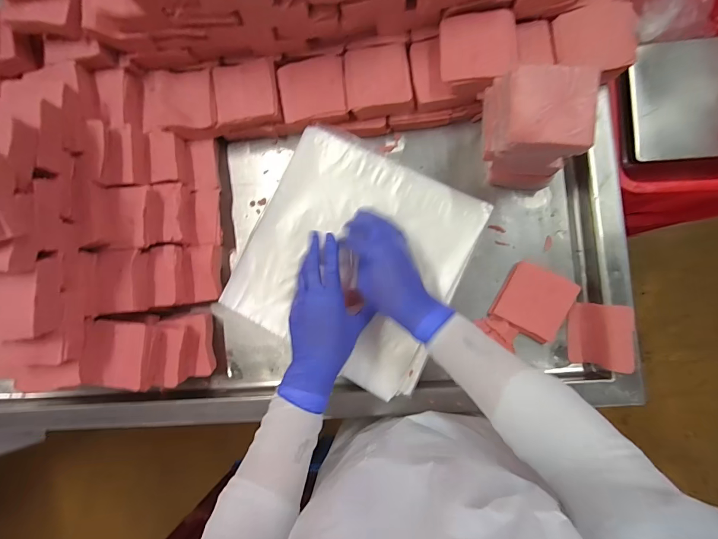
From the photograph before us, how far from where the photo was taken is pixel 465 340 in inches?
14.88

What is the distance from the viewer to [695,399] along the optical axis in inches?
54.07

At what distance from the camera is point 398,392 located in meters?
0.485

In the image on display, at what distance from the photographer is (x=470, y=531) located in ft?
0.696

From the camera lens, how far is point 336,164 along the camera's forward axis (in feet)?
1.704

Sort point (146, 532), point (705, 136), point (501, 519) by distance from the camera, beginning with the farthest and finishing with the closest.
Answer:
point (146, 532), point (705, 136), point (501, 519)

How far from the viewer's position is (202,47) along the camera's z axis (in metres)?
0.543

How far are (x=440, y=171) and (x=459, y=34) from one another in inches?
7.08

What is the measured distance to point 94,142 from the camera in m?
0.513

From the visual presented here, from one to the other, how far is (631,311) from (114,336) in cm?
69.9

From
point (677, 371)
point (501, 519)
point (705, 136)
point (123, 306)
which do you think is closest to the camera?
point (501, 519)

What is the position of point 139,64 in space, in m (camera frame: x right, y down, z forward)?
(-0.337, -0.314, 0.559)

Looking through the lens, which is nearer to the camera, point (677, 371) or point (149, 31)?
point (149, 31)

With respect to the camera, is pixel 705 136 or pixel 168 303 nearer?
pixel 168 303

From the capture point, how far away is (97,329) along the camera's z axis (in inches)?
19.89

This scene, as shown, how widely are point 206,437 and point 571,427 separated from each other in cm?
194.8

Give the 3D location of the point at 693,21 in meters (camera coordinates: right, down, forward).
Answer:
(0.632, -0.469, 0.688)

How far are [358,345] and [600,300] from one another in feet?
1.099

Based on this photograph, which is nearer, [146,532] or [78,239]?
[78,239]

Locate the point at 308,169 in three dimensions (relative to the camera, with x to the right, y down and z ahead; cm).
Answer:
(-7.3, -14.4, 52.6)

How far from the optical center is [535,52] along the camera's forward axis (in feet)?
1.632

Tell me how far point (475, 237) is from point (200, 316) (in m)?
0.429

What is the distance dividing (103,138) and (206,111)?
14.7cm
